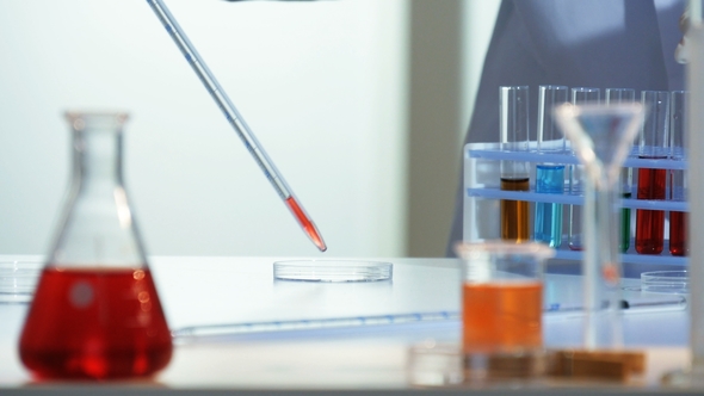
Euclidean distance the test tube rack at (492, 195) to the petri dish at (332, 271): 7 inches
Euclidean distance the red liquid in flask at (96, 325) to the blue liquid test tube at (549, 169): 23 inches
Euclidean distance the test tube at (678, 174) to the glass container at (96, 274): 25 inches
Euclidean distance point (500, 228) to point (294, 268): 8 inches
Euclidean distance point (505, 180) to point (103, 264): 22 inches
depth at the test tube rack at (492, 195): 55 inches
